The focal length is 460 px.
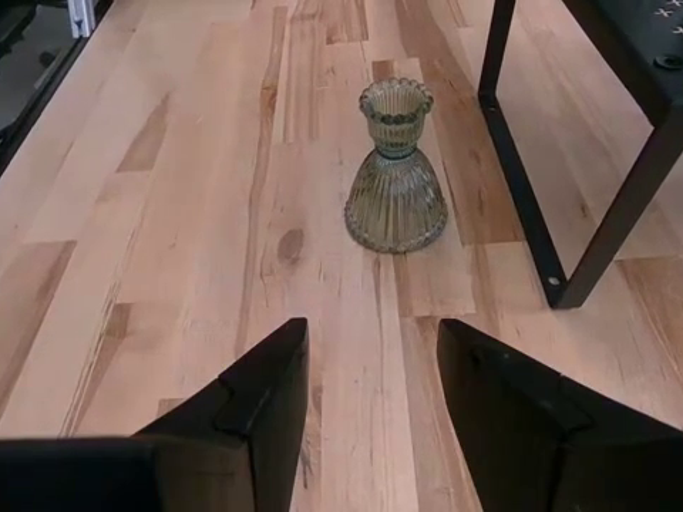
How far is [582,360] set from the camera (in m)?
0.242

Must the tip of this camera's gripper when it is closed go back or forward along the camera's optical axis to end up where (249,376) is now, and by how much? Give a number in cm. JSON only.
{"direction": "back", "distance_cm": 3.5}

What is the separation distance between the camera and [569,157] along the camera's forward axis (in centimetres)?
33.7

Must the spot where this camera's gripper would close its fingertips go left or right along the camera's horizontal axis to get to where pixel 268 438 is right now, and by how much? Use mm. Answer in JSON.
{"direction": "left", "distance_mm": 20}

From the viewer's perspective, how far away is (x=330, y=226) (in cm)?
31.5

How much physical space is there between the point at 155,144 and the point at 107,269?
0.133 meters

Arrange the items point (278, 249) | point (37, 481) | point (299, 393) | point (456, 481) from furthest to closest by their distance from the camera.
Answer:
point (278, 249) > point (456, 481) > point (299, 393) > point (37, 481)

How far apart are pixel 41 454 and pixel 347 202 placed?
11.17 inches

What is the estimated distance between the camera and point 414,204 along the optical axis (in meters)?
0.283

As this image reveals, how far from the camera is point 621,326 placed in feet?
0.828

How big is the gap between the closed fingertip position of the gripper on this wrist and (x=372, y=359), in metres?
0.149

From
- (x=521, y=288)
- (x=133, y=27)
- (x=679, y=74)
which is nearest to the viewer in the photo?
(x=679, y=74)

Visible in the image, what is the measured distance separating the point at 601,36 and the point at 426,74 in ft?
0.783

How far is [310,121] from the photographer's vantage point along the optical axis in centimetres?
38.9

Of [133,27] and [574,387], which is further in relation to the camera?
[133,27]

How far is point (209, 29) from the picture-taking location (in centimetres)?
51.2

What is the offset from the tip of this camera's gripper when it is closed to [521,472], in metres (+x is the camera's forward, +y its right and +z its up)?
(-0.040, 0.018, -0.013)

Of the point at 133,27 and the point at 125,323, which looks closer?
the point at 125,323

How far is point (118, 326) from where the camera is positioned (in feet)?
0.916

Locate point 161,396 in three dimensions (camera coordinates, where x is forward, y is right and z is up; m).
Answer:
(0.249, -0.099, -0.077)

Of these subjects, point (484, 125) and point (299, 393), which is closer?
point (299, 393)

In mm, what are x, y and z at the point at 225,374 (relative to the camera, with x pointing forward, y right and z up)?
(76, -19, -20)

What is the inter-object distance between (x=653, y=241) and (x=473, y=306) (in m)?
0.125

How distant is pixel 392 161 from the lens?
26.9 centimetres

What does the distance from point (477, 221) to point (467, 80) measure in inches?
6.52

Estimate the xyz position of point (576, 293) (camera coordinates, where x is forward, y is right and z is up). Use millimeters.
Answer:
(247, 126, -20)

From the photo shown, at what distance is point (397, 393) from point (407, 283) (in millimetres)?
70
